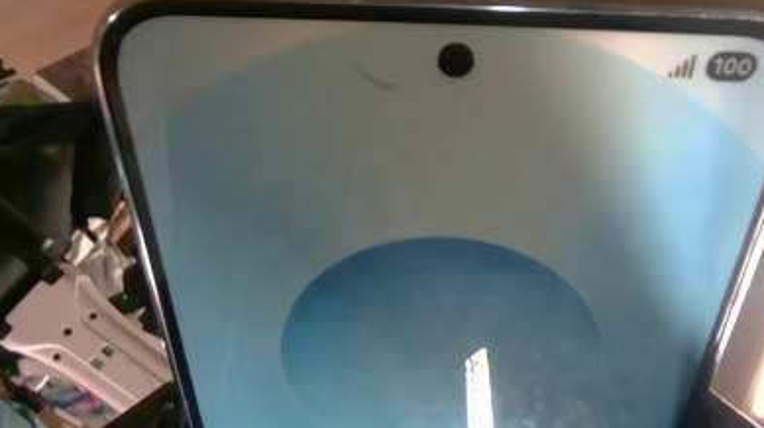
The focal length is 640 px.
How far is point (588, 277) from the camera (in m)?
0.076
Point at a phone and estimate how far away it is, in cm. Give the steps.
Position in the image: (456, 175)
Edge pixels: (142, 261), (755, 261)
Size in pixels = 755 - 142 = 613 px
True size ~ 7.2 cm
Depth = focal length * true size / size in pixels = 640 * 7.2 / 613 = 7.5 cm
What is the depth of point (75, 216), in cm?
160.4
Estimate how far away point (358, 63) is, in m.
0.064
